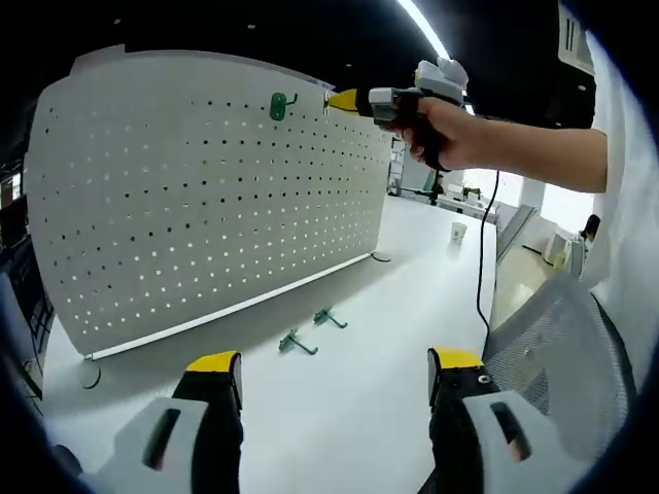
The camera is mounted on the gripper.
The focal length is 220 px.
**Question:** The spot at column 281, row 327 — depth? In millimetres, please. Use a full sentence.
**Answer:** From where the picture was taken, the spot at column 281, row 327 is about 307 millimetres away.

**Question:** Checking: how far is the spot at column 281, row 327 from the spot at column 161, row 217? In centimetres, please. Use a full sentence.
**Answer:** The Euclidean distance from the spot at column 281, row 327 to the spot at column 161, row 217 measures 22.8 centimetres.

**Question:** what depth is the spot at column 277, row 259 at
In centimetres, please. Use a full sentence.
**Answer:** The spot at column 277, row 259 sits 36.2 centimetres from the camera.

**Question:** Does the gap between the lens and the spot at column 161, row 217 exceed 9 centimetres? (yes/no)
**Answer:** Yes.

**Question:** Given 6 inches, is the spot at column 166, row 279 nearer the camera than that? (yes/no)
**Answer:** No.

